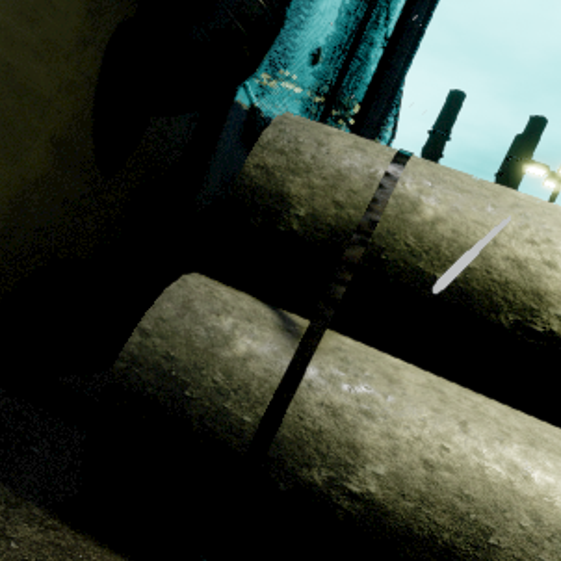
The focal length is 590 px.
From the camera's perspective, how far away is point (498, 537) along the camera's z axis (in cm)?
365

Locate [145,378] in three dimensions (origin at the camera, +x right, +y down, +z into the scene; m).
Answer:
(-0.95, 0.68, 4.00)

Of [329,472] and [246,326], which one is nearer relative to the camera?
[329,472]

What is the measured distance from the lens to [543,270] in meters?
4.75

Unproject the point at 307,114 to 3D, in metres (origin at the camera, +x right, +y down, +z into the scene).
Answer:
(0.60, -4.30, 16.21)

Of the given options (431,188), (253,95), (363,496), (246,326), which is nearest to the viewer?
(363,496)

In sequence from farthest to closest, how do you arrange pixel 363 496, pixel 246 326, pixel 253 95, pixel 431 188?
pixel 253 95 > pixel 431 188 > pixel 246 326 > pixel 363 496

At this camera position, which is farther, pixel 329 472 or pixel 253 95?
pixel 253 95

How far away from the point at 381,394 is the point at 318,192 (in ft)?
5.85

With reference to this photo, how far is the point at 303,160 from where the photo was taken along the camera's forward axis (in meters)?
5.15

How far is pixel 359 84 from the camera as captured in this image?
2197cm

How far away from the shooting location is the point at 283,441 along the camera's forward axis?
12.6 ft

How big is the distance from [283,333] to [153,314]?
97cm

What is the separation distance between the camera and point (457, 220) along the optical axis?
493 cm

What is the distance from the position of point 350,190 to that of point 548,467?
2.48 metres

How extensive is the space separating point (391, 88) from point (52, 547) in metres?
18.5

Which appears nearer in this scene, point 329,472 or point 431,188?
point 329,472

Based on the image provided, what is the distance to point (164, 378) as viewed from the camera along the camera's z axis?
3.99 metres

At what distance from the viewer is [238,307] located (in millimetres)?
4545

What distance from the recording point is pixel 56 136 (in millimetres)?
5970

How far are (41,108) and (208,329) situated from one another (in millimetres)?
2987

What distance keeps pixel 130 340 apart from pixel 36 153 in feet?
8.91

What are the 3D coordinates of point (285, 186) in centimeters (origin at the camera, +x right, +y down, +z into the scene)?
(1, -76, 504)
